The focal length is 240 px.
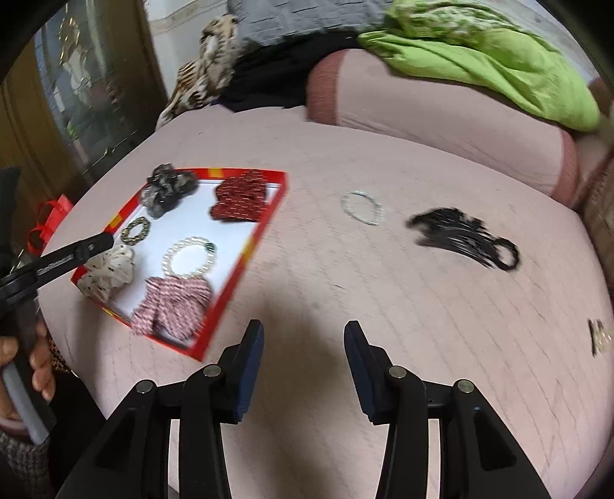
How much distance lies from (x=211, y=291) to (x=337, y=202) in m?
0.20

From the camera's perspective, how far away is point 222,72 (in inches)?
21.92

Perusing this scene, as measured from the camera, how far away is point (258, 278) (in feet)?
0.81

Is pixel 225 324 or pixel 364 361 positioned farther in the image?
pixel 225 324

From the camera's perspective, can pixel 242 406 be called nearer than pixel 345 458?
Yes

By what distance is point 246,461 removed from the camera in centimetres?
13.9

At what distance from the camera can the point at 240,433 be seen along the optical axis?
15.3cm

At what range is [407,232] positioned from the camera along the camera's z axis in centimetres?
27.5

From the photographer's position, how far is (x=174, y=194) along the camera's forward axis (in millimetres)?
302

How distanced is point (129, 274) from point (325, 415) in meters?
0.27

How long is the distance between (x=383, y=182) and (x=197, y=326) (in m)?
0.32

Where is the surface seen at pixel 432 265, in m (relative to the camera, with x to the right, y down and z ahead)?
(0.151, 0.000, 0.245)

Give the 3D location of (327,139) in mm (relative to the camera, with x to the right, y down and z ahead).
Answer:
(50, -262, 439)

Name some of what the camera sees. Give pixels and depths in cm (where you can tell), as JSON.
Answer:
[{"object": "cream scrunchie", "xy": [109, 270], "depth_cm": 20.4}, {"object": "pearl bracelet", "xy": [188, 256]}, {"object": "small gold-and-black bracelet", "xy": [135, 229]}, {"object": "thin beaded bracelet", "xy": [363, 207]}, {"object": "dark scrunchie", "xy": [166, 188], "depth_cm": 29.4}, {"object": "red-rimmed tray", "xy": [245, 253], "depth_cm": 23.7}]

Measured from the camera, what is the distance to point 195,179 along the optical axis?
33.2 cm

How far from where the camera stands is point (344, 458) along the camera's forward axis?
138 mm

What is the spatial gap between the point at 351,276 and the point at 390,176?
20.7cm

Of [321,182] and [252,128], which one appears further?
[252,128]
